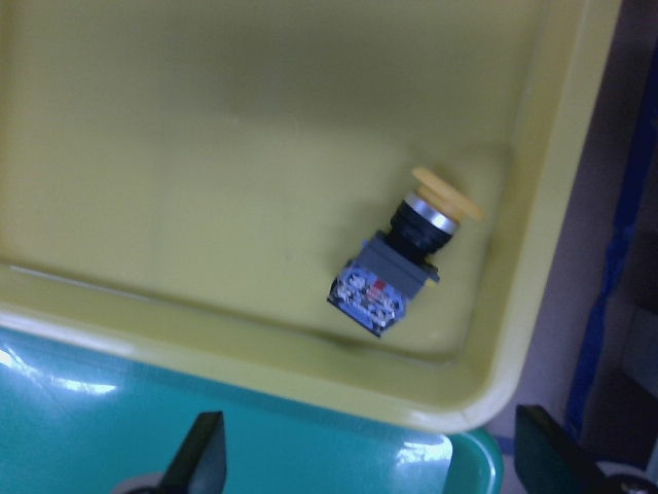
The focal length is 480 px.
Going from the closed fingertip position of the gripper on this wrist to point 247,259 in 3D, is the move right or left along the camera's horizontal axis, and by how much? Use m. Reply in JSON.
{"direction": "left", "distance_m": 0.057}

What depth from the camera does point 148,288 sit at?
0.892 ft

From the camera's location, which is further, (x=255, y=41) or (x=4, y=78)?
(x=4, y=78)

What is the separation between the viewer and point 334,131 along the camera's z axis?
0.244 m

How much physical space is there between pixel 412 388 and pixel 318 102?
151 millimetres

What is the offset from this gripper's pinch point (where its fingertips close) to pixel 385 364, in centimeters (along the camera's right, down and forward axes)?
(1.6, 0.3, 8.7)

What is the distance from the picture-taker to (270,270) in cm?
25.9

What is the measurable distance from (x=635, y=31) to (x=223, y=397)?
0.281 metres

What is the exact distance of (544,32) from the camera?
221mm

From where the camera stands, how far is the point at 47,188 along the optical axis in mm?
273

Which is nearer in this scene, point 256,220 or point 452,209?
point 452,209

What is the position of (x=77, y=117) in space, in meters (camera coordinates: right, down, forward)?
(-0.140, -0.072, 0.264)

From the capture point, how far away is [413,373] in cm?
24.4

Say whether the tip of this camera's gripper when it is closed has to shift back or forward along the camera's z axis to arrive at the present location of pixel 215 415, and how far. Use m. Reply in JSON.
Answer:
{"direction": "back", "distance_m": 0.020}

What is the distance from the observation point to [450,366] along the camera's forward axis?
0.245 meters

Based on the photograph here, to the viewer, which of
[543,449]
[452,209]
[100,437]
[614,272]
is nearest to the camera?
[543,449]

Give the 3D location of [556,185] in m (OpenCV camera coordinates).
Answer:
(0.097, -0.026, 0.206)

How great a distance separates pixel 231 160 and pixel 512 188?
0.468 feet

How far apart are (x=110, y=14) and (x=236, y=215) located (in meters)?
0.126

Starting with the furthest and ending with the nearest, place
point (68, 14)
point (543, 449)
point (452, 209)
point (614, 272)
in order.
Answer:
point (68, 14) > point (614, 272) > point (452, 209) > point (543, 449)

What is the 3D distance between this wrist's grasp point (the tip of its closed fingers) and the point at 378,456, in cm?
12.1

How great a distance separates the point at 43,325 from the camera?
0.251 metres

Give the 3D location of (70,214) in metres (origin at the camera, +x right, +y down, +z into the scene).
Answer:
(-0.149, -0.019, 0.273)

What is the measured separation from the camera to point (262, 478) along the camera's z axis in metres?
0.278

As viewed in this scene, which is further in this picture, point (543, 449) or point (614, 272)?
point (614, 272)

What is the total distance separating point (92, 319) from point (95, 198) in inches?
2.70

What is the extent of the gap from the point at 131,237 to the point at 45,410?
0.126m
